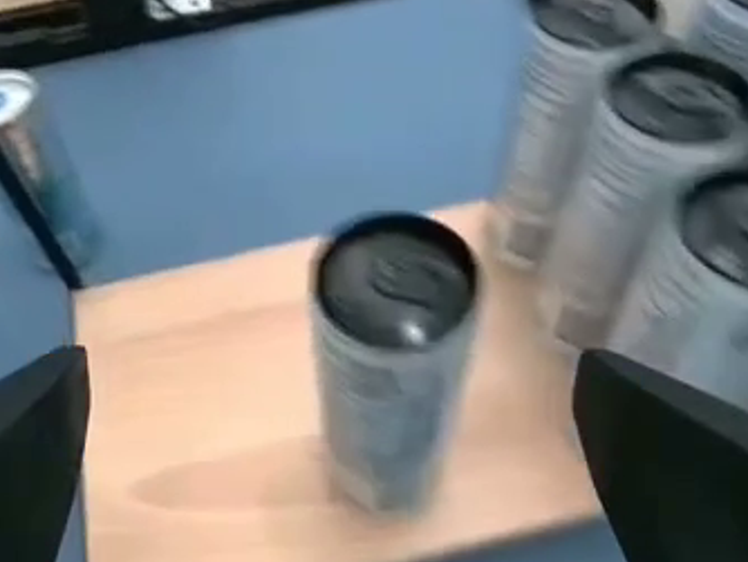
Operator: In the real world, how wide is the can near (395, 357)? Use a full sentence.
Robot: From the image, the width of the can near (395, 357) is estimated at 1.9 inches.
